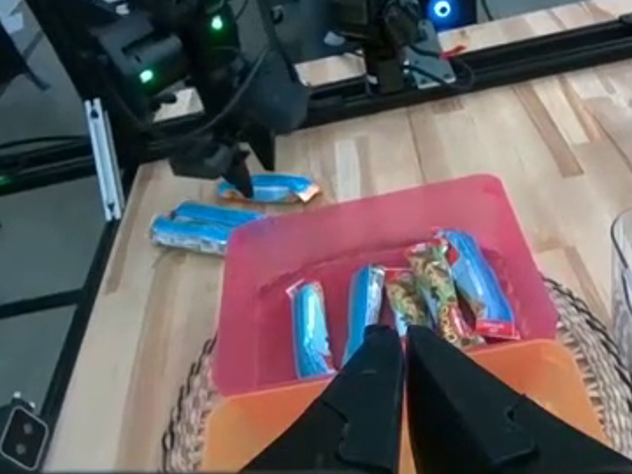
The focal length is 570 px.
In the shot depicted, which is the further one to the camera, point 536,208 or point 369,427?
point 536,208

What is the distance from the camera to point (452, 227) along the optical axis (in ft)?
1.78

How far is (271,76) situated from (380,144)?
0.20m

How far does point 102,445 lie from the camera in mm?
493

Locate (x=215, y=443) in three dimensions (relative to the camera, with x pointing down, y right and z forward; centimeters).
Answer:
(14.0, -6.8, 39.0)

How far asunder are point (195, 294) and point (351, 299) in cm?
18.2

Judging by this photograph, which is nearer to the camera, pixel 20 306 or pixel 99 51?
pixel 99 51

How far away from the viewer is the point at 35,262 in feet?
6.97

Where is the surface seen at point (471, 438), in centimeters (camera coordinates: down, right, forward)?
(2.4, 1.8, 6.5)

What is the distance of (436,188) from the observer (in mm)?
518

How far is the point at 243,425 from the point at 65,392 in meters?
0.22

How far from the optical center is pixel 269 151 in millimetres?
667

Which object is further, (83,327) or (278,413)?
(83,327)

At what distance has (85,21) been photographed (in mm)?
675

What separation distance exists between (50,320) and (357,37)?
157.2 cm

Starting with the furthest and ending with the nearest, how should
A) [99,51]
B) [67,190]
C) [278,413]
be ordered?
[67,190], [99,51], [278,413]

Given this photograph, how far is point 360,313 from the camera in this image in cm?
48.4

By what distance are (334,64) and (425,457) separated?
830 millimetres

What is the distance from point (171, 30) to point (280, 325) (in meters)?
0.28

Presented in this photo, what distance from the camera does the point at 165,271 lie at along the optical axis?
2.085 feet

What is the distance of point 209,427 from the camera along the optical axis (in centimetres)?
39.3

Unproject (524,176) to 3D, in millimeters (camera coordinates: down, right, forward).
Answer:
(-66, 225, 606)

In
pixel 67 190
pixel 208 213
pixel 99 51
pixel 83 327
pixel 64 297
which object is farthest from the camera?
pixel 67 190
